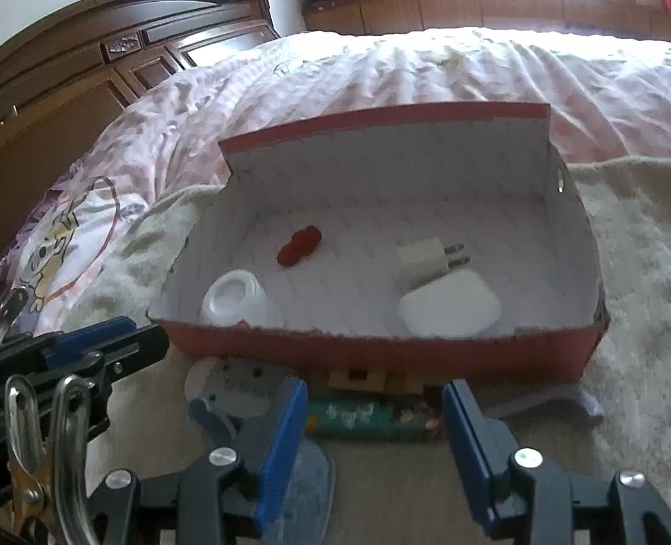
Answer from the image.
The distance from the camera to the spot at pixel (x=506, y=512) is 5.7 cm.
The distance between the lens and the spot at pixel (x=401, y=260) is 22.4 cm.
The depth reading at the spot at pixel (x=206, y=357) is 24.2 cm.
